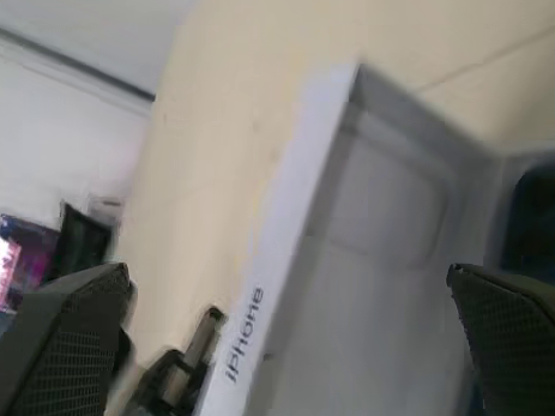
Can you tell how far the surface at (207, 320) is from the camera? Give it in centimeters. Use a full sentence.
The surface at (207, 320) sits 25.5cm from the camera.
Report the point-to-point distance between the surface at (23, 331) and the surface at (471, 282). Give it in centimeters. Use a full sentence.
The estimated distance from the surface at (471, 282) to the surface at (23, 331) is 8.1cm.
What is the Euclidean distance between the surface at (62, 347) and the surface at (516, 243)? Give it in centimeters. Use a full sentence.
The Euclidean distance from the surface at (62, 347) to the surface at (516, 243) measures 14.9cm.
